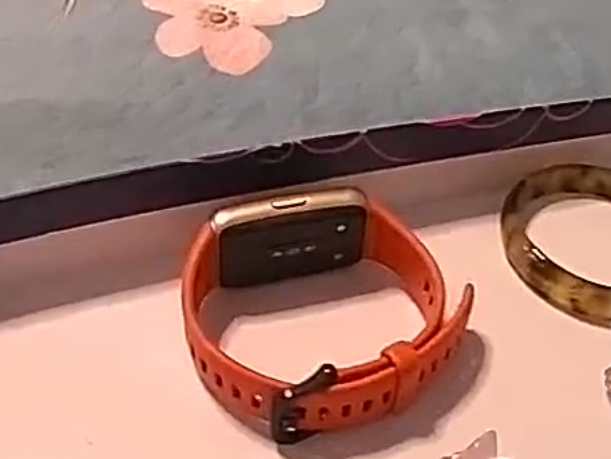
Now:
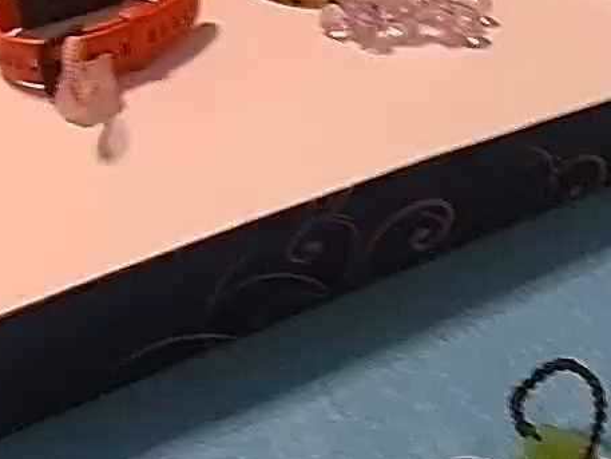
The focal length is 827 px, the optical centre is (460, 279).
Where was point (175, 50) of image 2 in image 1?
[440, 385]
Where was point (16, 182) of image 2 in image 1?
out of view
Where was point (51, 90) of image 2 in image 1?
[283, 440]
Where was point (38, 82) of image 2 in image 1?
[264, 425]
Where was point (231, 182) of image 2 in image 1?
out of view
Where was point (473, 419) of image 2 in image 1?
out of view
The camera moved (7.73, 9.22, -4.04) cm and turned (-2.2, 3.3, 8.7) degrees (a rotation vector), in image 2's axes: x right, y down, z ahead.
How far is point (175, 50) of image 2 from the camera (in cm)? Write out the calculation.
Same point in image 1: (440, 385)
Lens distortion: too large to triangulate
Depth by eye ≈ 24.6 cm
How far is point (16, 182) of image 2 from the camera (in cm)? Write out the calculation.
Same point in image 1: out of view, so can't triangulate
Depth by eye ≈ 19.7 cm
